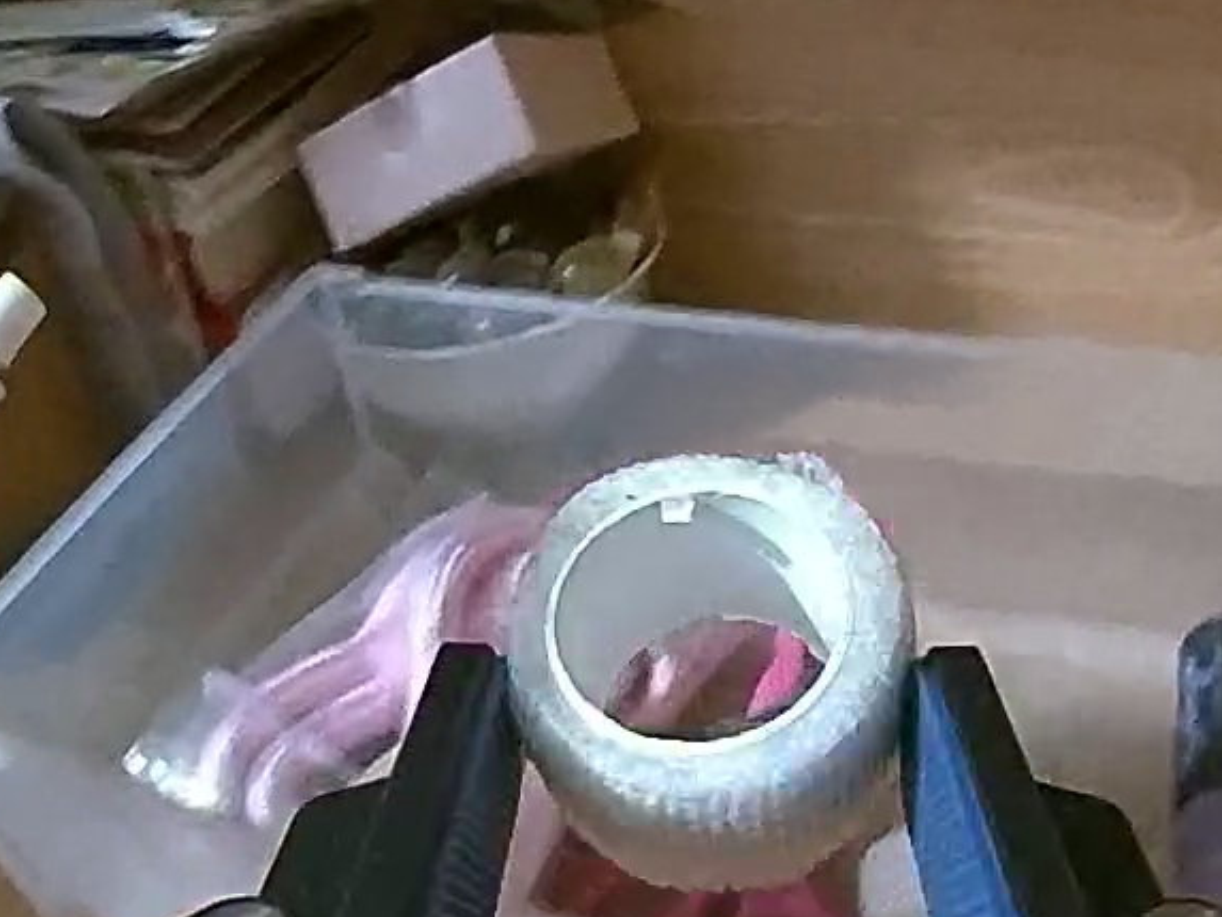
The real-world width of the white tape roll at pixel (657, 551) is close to 3.6 cm.
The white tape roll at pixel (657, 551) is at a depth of 12.6 cm.
